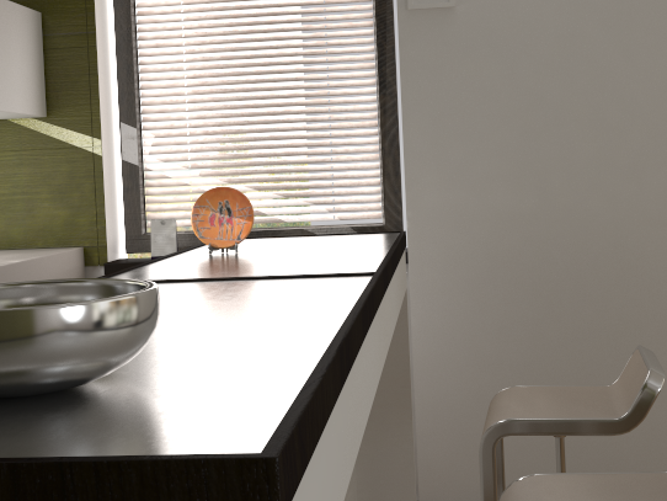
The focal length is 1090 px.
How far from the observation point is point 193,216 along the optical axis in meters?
3.15

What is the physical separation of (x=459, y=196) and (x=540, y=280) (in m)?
0.45

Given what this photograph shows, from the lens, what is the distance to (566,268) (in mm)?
4240

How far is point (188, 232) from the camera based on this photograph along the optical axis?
4.66 m

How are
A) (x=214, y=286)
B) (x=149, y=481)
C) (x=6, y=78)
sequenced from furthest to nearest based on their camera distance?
(x=6, y=78)
(x=214, y=286)
(x=149, y=481)

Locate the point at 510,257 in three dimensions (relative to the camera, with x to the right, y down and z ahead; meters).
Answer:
(0.69, 0.03, 4.26)

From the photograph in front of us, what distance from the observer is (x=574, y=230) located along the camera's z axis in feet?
13.9

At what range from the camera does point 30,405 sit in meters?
1.12

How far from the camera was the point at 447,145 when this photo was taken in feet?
13.9

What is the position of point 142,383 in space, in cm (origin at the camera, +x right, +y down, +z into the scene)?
(-21, 15, 121)

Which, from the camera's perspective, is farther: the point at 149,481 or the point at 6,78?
the point at 6,78

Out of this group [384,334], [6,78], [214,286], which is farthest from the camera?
[6,78]

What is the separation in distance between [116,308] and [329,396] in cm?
26

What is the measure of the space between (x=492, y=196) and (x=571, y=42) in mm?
664

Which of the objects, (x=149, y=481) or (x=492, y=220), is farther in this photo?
(x=492, y=220)

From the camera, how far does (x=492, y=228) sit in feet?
14.0

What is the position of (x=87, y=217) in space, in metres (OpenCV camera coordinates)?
(-1.02, -0.14, 4.53)

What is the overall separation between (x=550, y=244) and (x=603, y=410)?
1623mm

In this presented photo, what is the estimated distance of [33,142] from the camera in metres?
4.53

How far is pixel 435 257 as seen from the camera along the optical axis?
4.29 m

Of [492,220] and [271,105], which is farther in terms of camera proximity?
[271,105]

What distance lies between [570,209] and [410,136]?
2.23 feet

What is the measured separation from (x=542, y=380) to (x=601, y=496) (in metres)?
2.30
